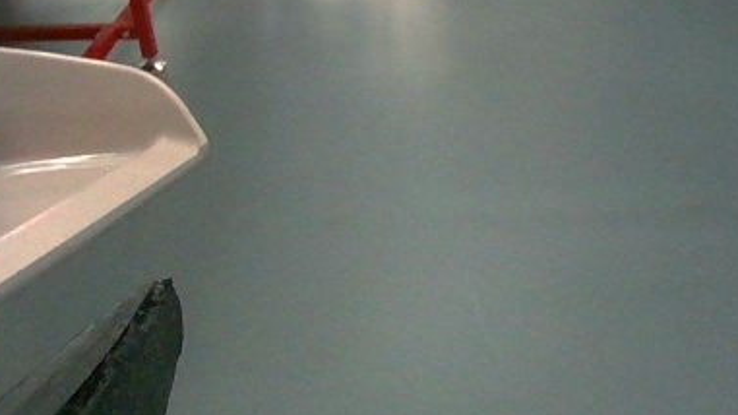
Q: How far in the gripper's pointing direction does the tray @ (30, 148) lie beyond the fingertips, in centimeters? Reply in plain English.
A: The tray @ (30, 148) lies ahead of the gripper tips, along the gripper axis, by 17.7 centimeters.
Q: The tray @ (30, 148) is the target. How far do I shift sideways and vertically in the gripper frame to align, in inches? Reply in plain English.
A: To center the tray @ (30, 148) on the tool axis, the gripper moves 6.5 inches to the left and 3.4 inches down.
